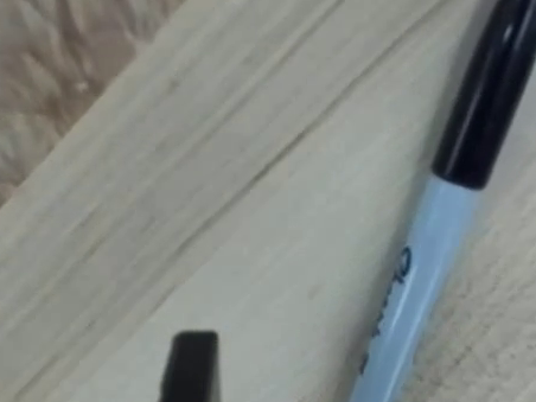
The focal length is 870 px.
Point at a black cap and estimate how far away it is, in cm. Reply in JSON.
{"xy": [502, 63], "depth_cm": 18.0}
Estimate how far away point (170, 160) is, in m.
0.197
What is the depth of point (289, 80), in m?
0.191
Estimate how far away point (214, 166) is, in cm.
19.8
